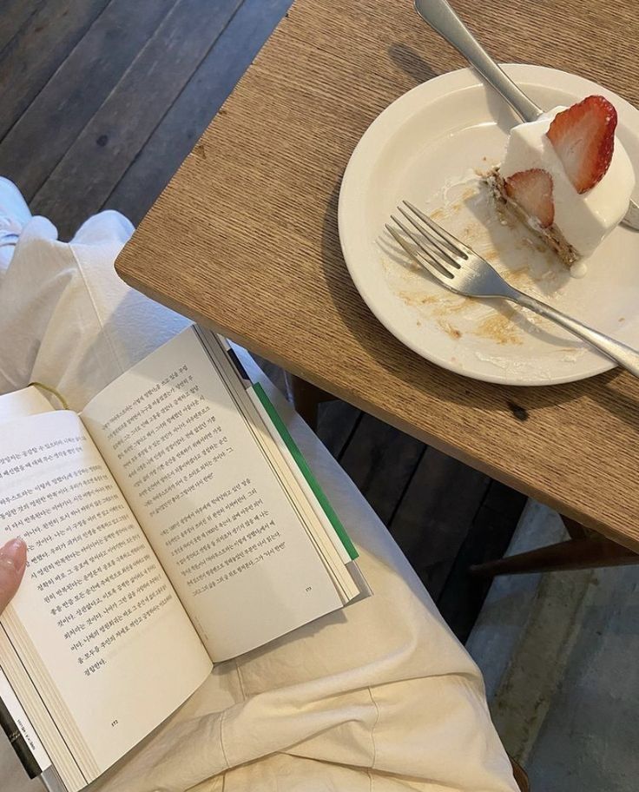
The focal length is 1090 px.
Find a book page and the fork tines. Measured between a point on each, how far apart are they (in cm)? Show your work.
Book page: pixel (210, 500), depth ≈ 64.0 cm
Fork tines: pixel (429, 242), depth ≈ 59.0 cm
Offset in the image plane ≈ 18.9 cm
Depth offset = 64.0 − 59.0 = 5.0 cm
Straight-line distance = √(offset in the image plane² + depth offset²) = √(18.9² + 5.0²) = 19.6 cm
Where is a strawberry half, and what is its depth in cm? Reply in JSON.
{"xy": [584, 140], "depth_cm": 55.7}
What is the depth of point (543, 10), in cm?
63.4
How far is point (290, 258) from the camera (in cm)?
59.6
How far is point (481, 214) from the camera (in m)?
0.608
